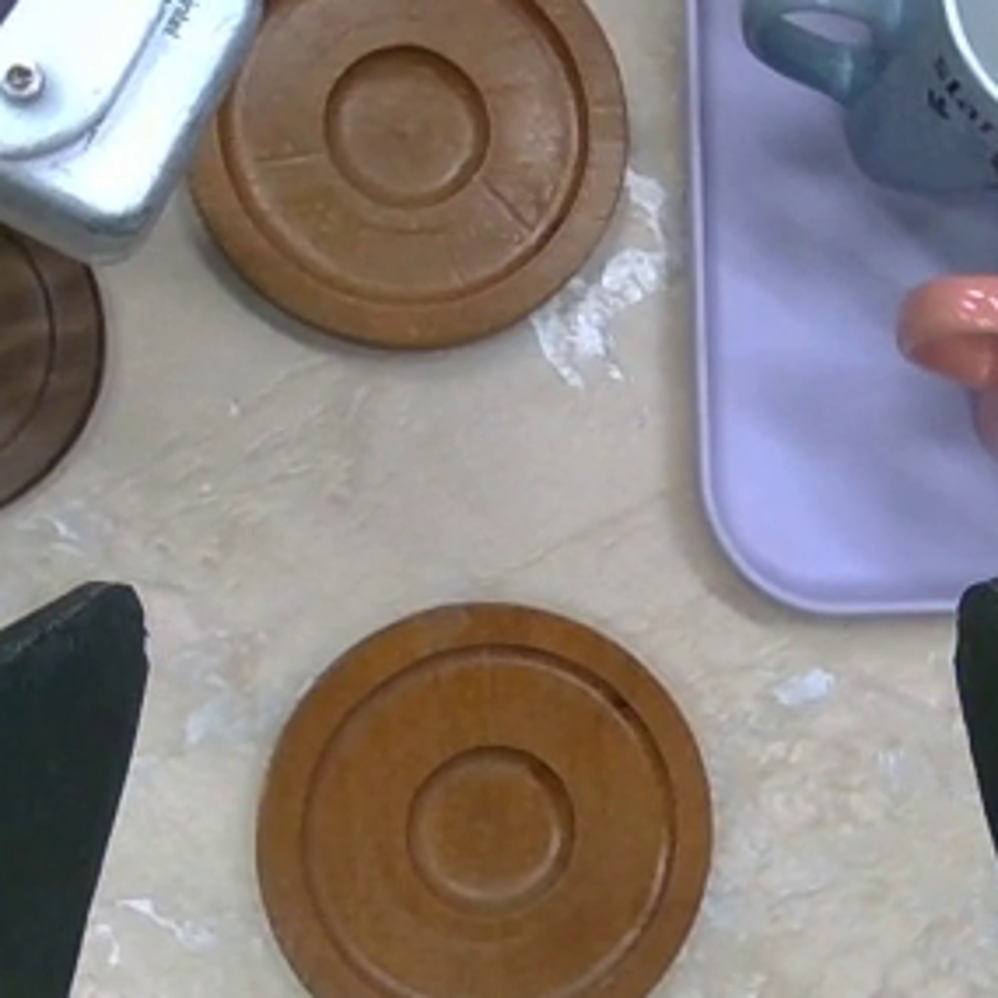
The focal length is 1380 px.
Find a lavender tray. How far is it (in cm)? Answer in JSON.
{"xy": [859, 502], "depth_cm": 35.6}
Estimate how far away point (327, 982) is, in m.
0.32
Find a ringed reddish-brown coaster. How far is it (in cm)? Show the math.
Pixel: (484, 828)
Endpoints: (260, 838), (709, 838)
Span in pixels = 709 - 260 = 449 px
Physical span ≈ 10.7 cm
Distance from the camera = focal length × physical span / span in pixels = 1380 × 10.7 / 449 = 32.9 cm
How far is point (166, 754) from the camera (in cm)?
32.6
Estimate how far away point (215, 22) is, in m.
0.17
